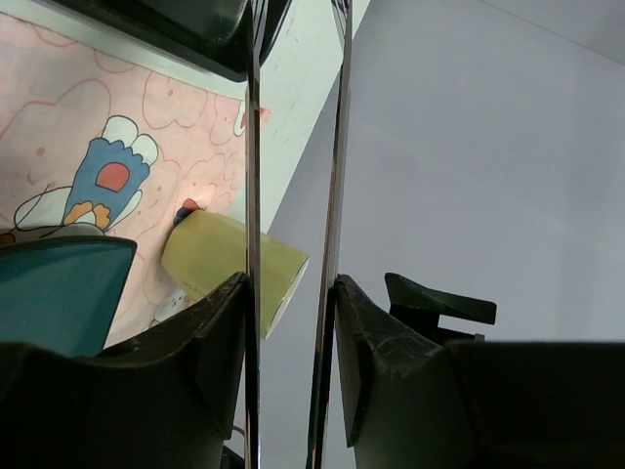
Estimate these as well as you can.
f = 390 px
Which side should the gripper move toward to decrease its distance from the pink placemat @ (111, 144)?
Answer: Left
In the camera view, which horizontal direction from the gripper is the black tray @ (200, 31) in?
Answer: Left
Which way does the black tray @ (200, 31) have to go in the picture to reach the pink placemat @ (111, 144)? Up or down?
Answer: Down
